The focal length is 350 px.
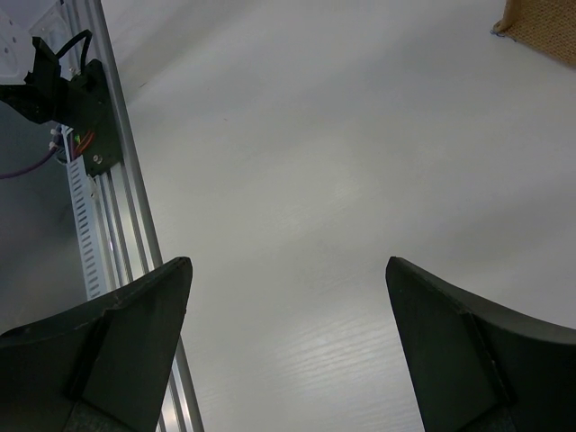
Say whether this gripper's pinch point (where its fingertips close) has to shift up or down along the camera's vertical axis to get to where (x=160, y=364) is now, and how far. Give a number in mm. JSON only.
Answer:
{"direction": "down", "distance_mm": 28}

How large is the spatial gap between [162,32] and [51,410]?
0.577 m

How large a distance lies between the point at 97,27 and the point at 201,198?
405mm

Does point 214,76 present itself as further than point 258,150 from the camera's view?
Yes

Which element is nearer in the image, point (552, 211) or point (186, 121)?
point (552, 211)

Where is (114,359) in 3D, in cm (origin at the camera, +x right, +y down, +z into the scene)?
(-4.4, 3.4, 8.6)

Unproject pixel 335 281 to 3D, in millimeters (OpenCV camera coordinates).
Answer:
(43, 60, 347)

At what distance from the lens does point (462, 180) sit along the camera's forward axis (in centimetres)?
31.4

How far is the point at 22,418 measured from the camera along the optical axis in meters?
0.061

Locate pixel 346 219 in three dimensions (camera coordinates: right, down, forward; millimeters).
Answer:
(54, -1, 354)

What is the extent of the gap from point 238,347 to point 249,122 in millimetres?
260

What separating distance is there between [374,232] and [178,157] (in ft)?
0.917

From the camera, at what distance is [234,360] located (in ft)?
1.247

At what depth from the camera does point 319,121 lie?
0.385 metres

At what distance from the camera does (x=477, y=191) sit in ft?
1.007

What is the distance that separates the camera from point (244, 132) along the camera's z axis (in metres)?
0.426

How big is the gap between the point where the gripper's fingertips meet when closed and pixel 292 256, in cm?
22.4

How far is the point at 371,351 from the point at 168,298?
0.817 feet

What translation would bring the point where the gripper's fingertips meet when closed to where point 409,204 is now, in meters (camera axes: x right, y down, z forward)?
(0.112, -0.034, 0.180)

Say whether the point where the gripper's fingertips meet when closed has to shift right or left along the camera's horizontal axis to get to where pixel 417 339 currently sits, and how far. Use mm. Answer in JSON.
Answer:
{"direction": "right", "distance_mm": 43}

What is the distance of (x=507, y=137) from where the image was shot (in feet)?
0.998

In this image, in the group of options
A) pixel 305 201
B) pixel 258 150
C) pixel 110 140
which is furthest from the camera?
pixel 110 140

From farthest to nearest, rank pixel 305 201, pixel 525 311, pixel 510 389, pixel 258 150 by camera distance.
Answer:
pixel 258 150 > pixel 305 201 > pixel 525 311 > pixel 510 389

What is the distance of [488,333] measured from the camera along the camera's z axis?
73 mm

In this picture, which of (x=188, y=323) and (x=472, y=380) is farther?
(x=188, y=323)

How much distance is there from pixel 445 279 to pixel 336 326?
110mm

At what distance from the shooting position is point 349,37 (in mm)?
387
